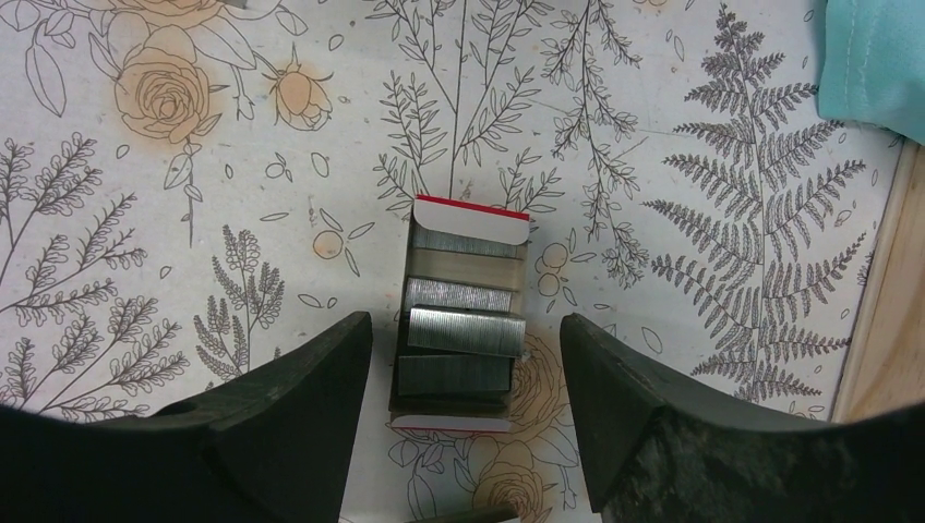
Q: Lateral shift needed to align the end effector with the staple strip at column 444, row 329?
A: 0.006m left
